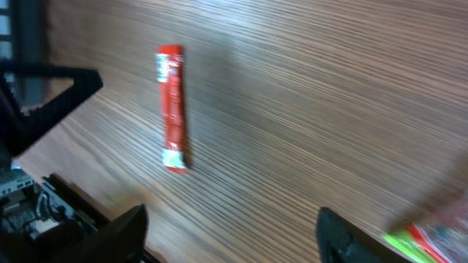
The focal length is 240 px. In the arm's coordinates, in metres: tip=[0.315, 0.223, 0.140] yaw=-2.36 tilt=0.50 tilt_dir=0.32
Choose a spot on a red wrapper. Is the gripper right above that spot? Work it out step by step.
Red wrapper: pixel (170, 58)
Going straight down, the gripper lands at: (301, 137)
Offset right in the image ≈ -0.157 m
Offset up in the image ≈ 0.078 m
Image right, in the arm's axes = (cos(yaw), sin(yaw)) = (cos(-2.36), sin(-2.36)) = (-0.710, -0.704)
Image up, in the arm's axes = (-sin(yaw), cos(yaw)) = (0.704, -0.710)
Move = offset right × image right + offset up × image up = -0.157 × (-0.710, -0.704) + 0.078 × (0.704, -0.710) = (0.166, 0.055) m
New position = tip + move = (0.315, 0.223) + (0.166, 0.055) = (0.481, 0.278) m
Length of the move = √(0.166² + 0.055²) = 0.175 m
Lined up (within 0.02 m)? 0.175 ≥ 0.02, so no
